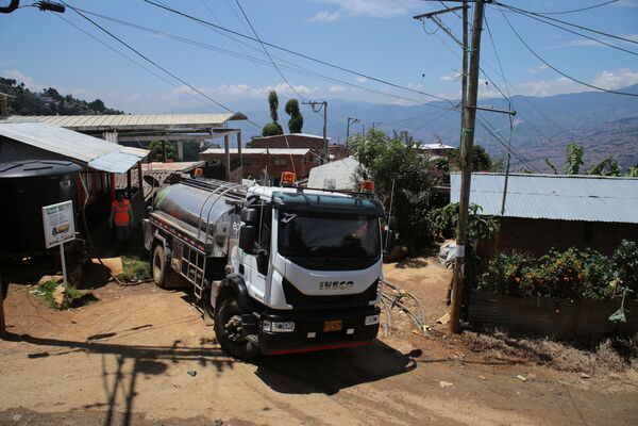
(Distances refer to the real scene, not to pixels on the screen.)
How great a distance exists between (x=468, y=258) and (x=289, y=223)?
478cm

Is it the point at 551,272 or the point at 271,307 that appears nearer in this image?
the point at 271,307

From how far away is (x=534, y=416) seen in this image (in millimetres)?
6113

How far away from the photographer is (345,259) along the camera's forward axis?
6410 millimetres

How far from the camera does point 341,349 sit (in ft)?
25.5

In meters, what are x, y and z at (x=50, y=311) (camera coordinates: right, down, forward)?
(-5.18, 1.90, 8.41)

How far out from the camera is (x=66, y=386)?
563 cm

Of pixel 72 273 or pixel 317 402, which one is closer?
pixel 317 402

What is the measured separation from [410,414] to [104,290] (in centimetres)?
760

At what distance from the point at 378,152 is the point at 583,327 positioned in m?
9.05

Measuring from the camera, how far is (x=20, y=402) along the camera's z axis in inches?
202

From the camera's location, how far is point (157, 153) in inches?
2215

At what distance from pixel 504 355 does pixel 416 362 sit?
1807 mm

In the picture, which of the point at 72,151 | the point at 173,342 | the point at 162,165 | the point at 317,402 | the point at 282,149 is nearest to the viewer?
the point at 317,402

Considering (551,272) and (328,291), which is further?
(551,272)

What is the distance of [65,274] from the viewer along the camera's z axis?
8.96m

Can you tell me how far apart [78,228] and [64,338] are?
229 inches

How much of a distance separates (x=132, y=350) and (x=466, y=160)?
6850 millimetres

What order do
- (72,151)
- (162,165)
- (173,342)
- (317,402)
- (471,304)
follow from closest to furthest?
(317,402)
(173,342)
(471,304)
(72,151)
(162,165)

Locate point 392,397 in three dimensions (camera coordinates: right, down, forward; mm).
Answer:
(1070, 2672, 6320)

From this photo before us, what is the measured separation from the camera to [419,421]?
5.77 meters

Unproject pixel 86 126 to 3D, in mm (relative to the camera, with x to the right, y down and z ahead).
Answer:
(-9625, -3590, 18078)

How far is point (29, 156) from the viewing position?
11.1 m
